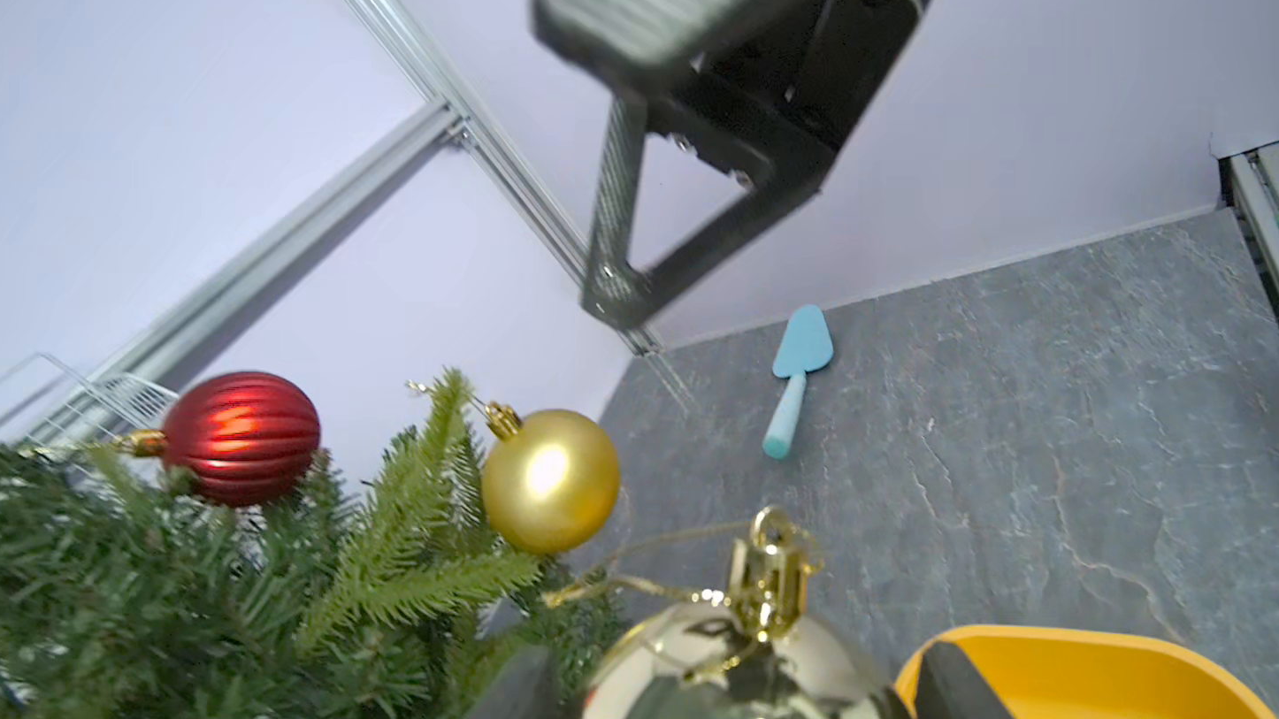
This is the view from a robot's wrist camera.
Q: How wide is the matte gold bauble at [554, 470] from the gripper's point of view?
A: 5.7 centimeters
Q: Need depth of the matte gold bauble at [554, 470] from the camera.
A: 24.4 centimeters
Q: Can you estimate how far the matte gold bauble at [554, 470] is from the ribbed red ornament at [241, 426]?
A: 13.7 centimeters
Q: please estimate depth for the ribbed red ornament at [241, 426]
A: 25.3 centimeters
